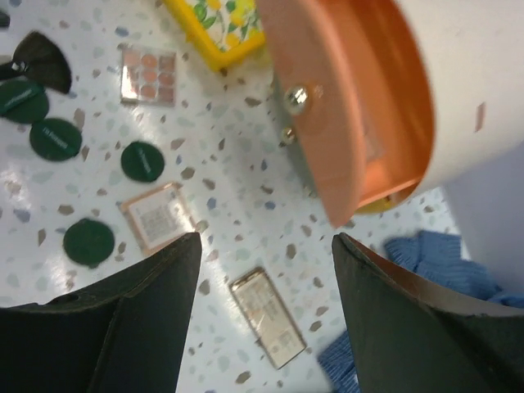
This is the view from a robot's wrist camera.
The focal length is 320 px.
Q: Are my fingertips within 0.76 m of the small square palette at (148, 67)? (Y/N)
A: Y
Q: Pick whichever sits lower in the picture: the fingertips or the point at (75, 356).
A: the point at (75, 356)
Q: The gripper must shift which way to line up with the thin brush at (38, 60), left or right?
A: left
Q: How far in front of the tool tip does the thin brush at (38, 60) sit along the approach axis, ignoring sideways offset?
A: approx. 0.272 m
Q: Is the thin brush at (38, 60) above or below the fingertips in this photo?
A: above
